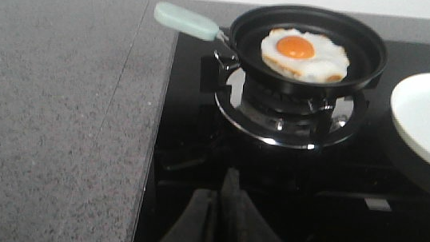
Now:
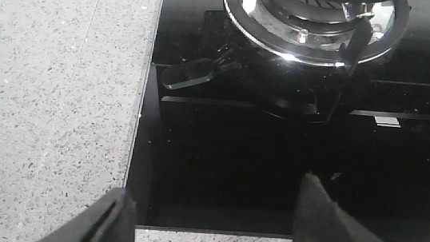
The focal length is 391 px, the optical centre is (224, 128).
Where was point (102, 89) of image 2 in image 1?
[113, 168]
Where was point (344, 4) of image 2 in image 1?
[309, 100]
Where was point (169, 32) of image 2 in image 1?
[169, 123]
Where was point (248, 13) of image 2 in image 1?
[235, 107]
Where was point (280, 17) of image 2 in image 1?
[261, 110]
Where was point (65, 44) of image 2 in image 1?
[84, 132]
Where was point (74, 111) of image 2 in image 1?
[90, 186]
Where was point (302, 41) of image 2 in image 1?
[279, 128]
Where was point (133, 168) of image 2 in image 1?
[138, 232]
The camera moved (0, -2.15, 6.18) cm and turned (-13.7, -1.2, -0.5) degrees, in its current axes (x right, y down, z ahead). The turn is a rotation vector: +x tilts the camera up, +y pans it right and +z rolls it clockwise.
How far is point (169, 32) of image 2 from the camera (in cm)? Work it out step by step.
Same point in image 1: (169, 123)
Lens distortion: small
Corrected for the turn = (169, 123) rotated by (13.7, 1.2, 0.5) degrees = (176, 27)
Shift in x = 176 - 169 = 7 px, too small to triangulate
Estimated depth ≈ 35.6 cm
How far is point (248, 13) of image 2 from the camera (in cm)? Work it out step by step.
Same point in image 1: (235, 107)
Lens distortion: small
Corrected for the turn = (235, 107) rotated by (13.7, 1.2, 0.5) degrees = (245, 10)
Shift in x = 245 - 248 = -3 px, too small to triangulate
Estimated depth ≈ 36.0 cm
